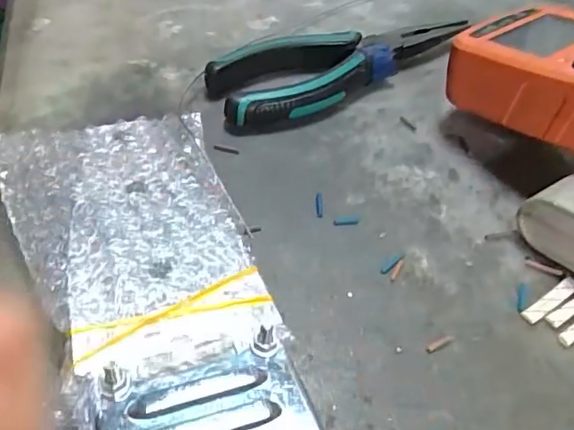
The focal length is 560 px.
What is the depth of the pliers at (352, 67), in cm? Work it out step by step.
Edge pixels: (204, 83), (469, 24)
Physical size parallel to the image plane ≈ 15.0 cm
Apparent size = √((469 - 204)² + (83 - 24)²) = 271 px
Depth = focal length · physical size / apparent size = 560 · 15.0 / 271 = 31.0 cm
